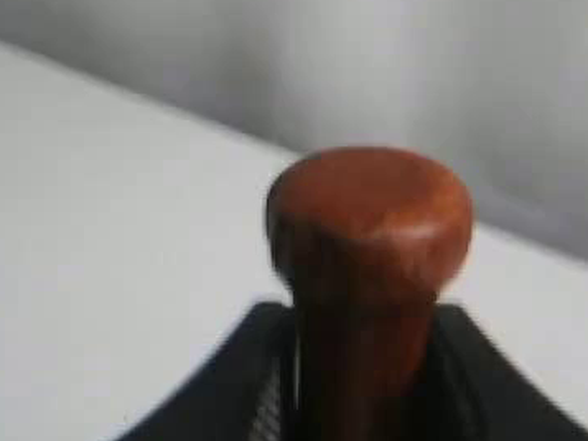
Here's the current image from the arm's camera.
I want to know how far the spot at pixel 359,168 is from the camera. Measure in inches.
4.2 inches
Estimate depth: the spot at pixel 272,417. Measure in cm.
8.5 centimetres
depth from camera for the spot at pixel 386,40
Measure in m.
0.550 metres
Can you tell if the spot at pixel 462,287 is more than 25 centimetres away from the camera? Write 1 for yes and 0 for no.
1
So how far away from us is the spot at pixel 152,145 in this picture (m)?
0.589 metres
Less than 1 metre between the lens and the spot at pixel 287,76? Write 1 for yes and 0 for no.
1
